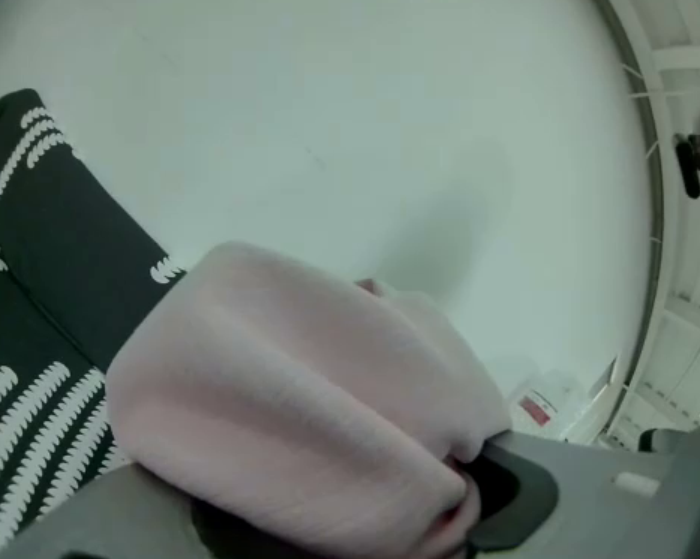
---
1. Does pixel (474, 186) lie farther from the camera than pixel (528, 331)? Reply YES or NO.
NO
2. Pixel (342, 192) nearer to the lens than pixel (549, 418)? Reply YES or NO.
YES
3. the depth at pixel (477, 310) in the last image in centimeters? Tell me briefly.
It's 65.0cm away.
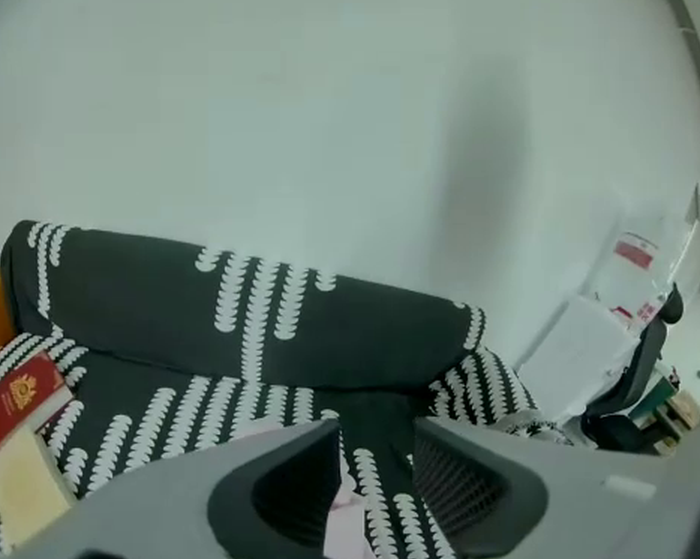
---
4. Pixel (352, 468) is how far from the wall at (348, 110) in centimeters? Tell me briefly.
roughly 73.2cm
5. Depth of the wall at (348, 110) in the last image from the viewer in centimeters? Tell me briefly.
Looks like 41.4cm.
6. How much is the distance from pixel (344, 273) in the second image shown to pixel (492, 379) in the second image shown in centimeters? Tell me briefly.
It comes to 50.1cm.
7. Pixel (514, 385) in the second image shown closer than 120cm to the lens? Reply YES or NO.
YES
